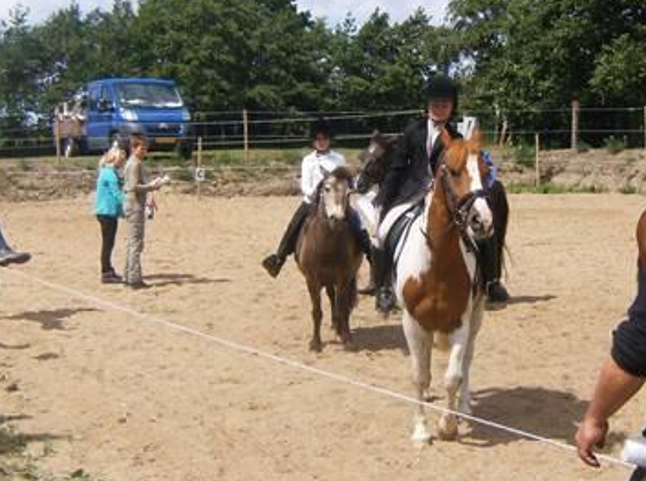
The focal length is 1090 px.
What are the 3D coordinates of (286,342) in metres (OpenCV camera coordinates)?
(-0.37, 1.06, 11.39)

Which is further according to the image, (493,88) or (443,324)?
(493,88)

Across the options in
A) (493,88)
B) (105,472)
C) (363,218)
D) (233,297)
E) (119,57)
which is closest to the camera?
(105,472)

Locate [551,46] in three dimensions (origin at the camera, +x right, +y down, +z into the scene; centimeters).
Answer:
(790, -672, 3695)

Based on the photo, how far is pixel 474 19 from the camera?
45.1 m

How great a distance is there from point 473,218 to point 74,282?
914 cm

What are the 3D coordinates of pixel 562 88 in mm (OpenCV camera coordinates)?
(8387, -5327, 37446)

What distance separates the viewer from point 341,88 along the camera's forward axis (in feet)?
149

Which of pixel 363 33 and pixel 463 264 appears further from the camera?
pixel 363 33

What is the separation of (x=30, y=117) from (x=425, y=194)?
94.2ft

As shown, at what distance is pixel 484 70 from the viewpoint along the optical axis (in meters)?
42.6

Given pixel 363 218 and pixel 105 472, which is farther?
pixel 363 218

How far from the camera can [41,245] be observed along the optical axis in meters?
18.7

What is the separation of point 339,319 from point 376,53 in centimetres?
3657

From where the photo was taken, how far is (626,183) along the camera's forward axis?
27.7 m

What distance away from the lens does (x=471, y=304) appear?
8025 mm

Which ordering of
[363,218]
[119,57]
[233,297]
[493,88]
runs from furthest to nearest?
[119,57]
[493,88]
[233,297]
[363,218]

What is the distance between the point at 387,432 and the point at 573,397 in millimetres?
1785

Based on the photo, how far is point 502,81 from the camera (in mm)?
38683

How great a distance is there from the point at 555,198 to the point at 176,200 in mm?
9045

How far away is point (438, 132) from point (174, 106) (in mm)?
24595

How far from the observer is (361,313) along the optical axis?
13.2 meters

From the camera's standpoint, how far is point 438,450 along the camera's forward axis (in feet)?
25.3
